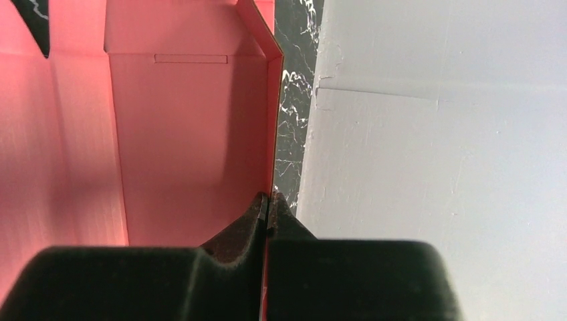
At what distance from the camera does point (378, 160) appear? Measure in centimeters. 56.4 cm.
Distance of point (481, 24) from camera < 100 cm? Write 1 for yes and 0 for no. 1
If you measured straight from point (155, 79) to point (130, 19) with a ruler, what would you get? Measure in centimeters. 3.0 cm.
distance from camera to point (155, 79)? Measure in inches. 5.7 in.
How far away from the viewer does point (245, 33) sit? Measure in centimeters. 14.7 cm.
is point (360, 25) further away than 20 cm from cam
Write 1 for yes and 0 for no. 1
